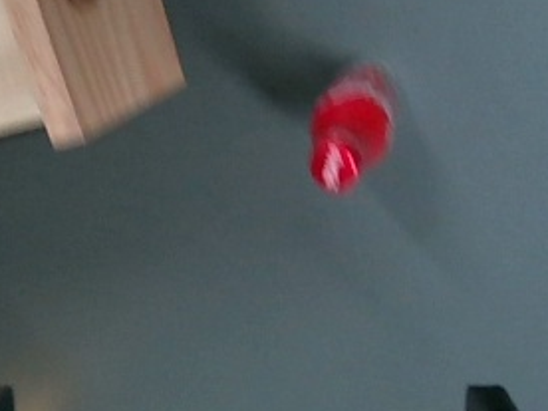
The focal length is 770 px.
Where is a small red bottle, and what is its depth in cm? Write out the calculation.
Location: (354, 118)
Edges: (312, 127), (391, 130)
Apparent size = sqrt((391 - 312)^2 + (130 - 127)^2) = 79 px
Actual size: about 5.2 cm
Distance from the camera = focal length * actual size / apparent size = 770 * 5.2 / 79 = 50.7 cm
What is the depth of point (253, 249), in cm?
65.8
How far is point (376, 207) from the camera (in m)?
0.626
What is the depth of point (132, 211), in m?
0.672
